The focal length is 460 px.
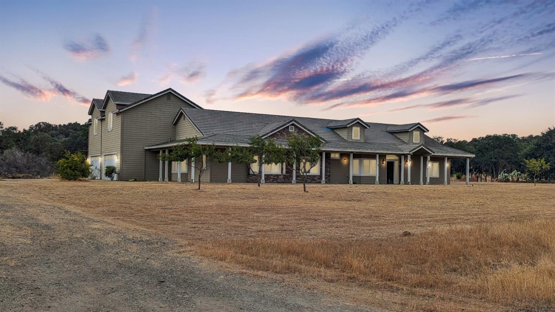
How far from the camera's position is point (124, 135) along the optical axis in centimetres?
3397

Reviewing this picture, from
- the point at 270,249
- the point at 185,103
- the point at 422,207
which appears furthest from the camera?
the point at 185,103

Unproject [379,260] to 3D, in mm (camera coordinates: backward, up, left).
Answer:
(-8625, -1954, -1912)

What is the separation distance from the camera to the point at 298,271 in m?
7.90

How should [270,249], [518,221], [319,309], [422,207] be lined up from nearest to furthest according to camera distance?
[319,309]
[270,249]
[518,221]
[422,207]

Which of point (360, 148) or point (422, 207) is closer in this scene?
point (422, 207)

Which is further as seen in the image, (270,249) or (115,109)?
(115,109)

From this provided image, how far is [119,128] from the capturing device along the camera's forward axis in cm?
3431

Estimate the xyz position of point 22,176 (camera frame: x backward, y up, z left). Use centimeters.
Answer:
(-3625, -162, 2009)

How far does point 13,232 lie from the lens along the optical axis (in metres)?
10.6

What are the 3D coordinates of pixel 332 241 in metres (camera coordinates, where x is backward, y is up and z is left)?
(-10.87, -2.01, -1.30)

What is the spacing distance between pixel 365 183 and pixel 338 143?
4.09 meters

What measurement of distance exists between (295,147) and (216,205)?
30.0 feet

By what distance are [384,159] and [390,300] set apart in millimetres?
33573

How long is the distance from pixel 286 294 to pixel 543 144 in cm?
6594

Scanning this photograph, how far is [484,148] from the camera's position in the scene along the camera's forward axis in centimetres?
6850

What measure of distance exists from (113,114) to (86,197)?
58.7 feet

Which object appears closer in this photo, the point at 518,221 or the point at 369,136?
the point at 518,221

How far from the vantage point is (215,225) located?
13047 mm

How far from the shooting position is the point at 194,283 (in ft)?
22.4

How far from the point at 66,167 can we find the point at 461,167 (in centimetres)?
5561

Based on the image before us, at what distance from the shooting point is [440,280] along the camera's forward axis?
756cm

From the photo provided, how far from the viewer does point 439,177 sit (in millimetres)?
41938
